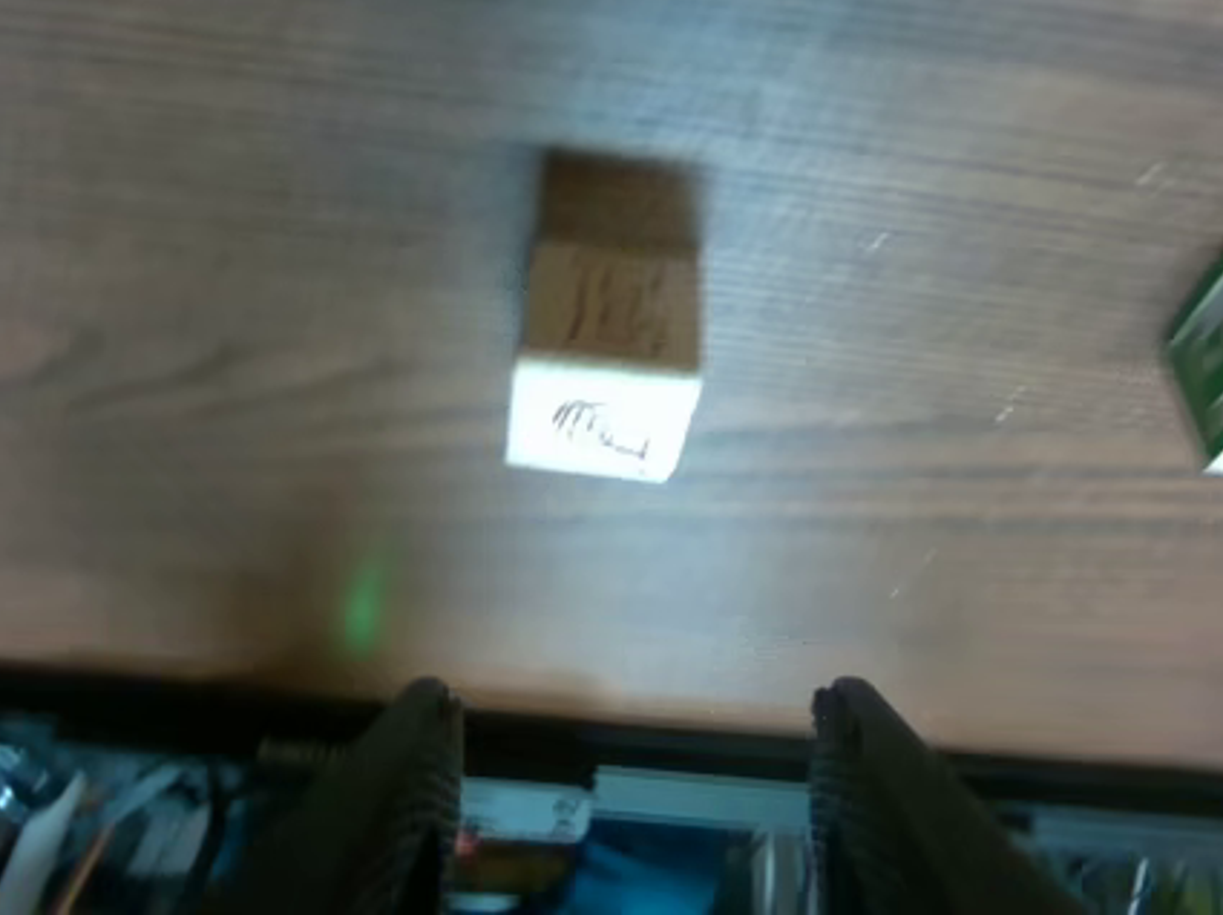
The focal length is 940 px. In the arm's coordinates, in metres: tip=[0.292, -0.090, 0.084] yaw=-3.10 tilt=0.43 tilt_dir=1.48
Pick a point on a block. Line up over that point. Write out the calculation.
Block: pixel (605, 372)
Going straight down, the gripper lands at: (659, 172)
Offset right in the image ≈ -0.007 m
Offset up in the image ≈ -0.018 m
Image right, in the arm's axes = (cos(yaw), sin(yaw)) = (cos(-3.10), sin(-3.10)) = (-0.999, -0.042)
Image up, in the arm's axes = (-sin(yaw), cos(yaw)) = (0.042, -0.999)
Move = offset right × image right + offset up × image up = -0.007 × (-0.999, -0.042) + (-0.018) × (0.042, -0.999) = (0.006, 0.018) m
Goal = tip + move = (0.292, -0.090) + (0.006, 0.018) = (0.298, -0.072) m
Distance to move = √(0.006² + 0.018²) = 0.019 m
Lined up already (within 0.02 m)? 0.019 < 0.02, so yes
